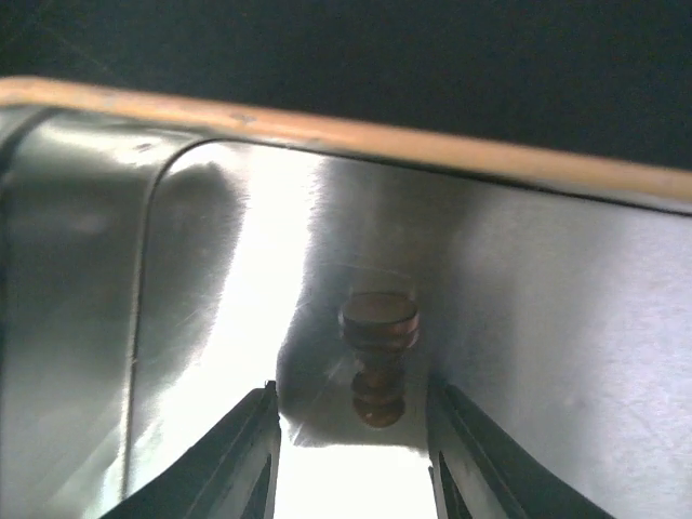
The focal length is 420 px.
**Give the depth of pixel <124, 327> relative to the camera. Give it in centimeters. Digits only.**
10.5

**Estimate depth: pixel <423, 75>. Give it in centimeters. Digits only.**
9.0

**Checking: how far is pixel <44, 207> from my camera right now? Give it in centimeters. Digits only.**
10.2

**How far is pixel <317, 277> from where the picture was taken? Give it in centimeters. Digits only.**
9.7

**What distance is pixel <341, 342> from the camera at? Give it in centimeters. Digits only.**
9.9

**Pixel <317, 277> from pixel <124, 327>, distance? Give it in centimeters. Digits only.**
5.1

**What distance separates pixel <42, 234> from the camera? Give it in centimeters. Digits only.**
10.4

